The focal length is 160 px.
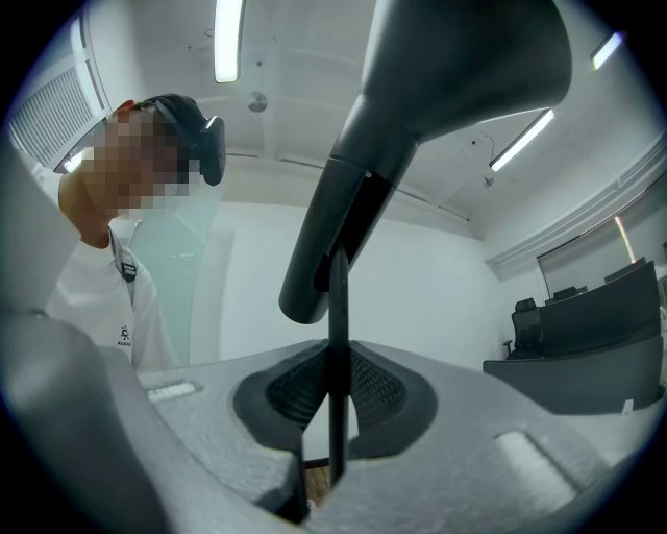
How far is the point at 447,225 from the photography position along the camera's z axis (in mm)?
2714

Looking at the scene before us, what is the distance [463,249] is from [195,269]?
3.607 metres

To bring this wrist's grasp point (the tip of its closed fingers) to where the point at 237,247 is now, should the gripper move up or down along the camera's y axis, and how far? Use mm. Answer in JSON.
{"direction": "up", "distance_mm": 196}

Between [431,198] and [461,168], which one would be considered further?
[431,198]

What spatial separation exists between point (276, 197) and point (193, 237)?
104.0cm

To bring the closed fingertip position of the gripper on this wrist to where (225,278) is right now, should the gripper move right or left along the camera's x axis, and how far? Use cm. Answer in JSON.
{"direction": "left", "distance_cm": 86.5}

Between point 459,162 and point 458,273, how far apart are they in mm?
1844

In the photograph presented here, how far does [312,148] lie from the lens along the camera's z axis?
6.669ft

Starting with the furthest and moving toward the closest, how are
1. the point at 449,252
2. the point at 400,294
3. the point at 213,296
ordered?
1. the point at 449,252
2. the point at 400,294
3. the point at 213,296

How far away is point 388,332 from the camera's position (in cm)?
131.4

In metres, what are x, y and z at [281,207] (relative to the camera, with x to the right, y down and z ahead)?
(-0.542, -0.584, 1.511)

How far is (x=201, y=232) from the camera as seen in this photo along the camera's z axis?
110.9 centimetres

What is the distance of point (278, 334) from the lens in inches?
41.47

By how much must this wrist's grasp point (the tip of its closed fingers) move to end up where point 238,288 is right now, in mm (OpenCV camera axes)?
(-746, 135, 999)

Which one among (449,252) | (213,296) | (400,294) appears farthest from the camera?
(449,252)

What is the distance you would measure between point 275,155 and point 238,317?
228.6 centimetres

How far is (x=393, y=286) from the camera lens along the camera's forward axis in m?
1.521

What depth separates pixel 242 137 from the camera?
5.738 ft

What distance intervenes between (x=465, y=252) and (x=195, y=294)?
3.639 metres

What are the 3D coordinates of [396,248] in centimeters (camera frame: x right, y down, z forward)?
(71.0, -17.9, 174.5)

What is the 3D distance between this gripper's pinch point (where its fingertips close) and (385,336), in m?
1.395

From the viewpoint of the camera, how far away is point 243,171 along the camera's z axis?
1807 mm

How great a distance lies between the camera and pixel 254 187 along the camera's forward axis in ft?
5.753

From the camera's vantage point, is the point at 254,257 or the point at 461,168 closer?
the point at 254,257

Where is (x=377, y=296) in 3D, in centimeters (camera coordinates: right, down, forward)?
(39.8, 30.3, 142.0)

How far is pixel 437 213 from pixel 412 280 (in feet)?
6.746

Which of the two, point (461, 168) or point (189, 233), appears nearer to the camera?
point (189, 233)
